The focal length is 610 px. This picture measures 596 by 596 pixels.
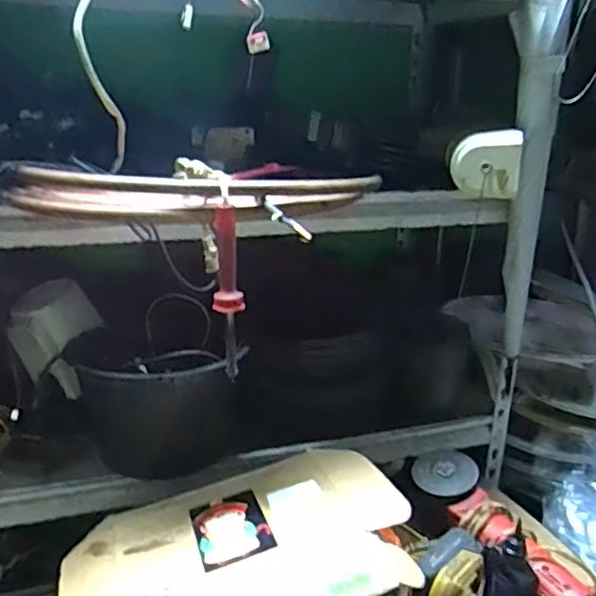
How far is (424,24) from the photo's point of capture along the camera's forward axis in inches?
45.76

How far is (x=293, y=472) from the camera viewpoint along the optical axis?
0.77m

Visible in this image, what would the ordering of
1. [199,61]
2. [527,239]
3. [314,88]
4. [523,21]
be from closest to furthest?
[523,21]
[527,239]
[199,61]
[314,88]

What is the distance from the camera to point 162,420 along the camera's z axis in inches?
34.71

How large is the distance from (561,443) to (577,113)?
57.1 centimetres

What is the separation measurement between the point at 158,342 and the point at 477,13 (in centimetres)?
83.2

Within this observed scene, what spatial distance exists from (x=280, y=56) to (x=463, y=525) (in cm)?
79.6

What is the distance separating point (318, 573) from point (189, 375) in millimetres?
285

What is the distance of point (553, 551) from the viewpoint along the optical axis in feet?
2.54

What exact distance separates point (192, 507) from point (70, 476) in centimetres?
22.4

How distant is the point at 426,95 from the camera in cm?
123.0

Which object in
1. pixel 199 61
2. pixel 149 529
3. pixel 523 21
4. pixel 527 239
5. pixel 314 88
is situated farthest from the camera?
pixel 314 88

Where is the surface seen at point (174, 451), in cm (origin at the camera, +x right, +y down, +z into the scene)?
(-17.7, 22.1, 87.8)

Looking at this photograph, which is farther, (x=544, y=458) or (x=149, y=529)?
(x=544, y=458)

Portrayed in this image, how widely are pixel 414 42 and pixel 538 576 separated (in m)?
0.94

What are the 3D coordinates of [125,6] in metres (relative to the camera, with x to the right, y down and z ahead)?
(-0.269, -0.454, 0.952)

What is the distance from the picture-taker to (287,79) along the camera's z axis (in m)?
1.08

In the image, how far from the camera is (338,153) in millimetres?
892

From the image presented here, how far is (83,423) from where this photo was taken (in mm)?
876

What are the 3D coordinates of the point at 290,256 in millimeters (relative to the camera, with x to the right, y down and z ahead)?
(-15, -83, 1205)

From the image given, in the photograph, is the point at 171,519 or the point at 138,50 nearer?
the point at 171,519

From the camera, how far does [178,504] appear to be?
75.1 centimetres
